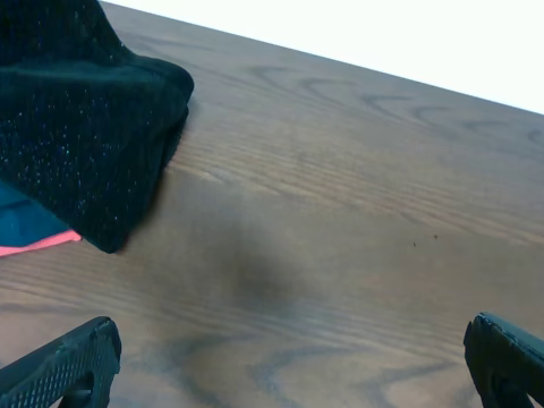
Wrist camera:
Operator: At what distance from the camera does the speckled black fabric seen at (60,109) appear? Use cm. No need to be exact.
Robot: It's roughly 31 cm from the lens.
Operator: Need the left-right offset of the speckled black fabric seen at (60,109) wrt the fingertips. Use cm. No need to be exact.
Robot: Just about 20 cm left.
